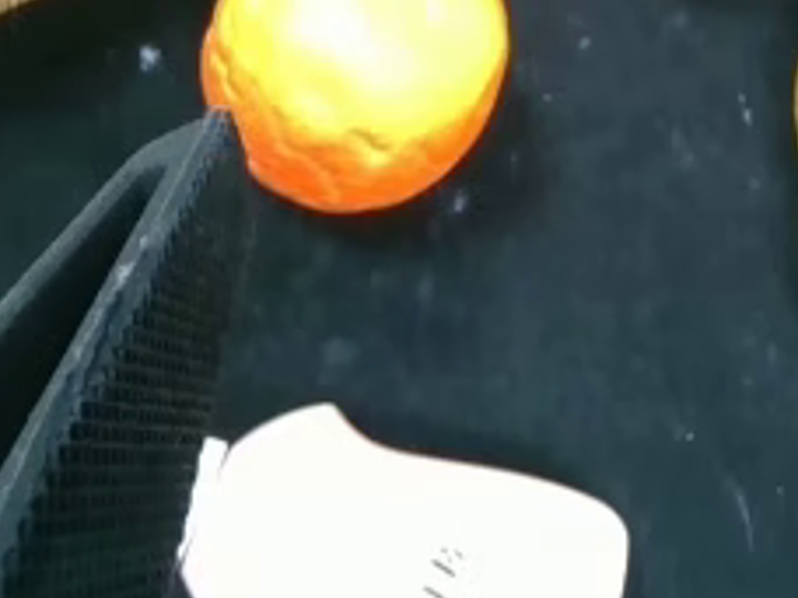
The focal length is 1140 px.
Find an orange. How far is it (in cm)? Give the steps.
Position in the image: (358, 36)
Edge pixels: (219, 11), (494, 103)
Span in the image = sqrt((494 - 219)^2 + (103 - 11)^2) = 290 px
Physical span: about 6.6 cm
Distance = focal length * physical span / span in the image = 1140 * 6.6 / 290 = 25.9 cm
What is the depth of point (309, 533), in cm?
24.1
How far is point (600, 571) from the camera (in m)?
0.26
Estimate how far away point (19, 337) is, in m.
0.09
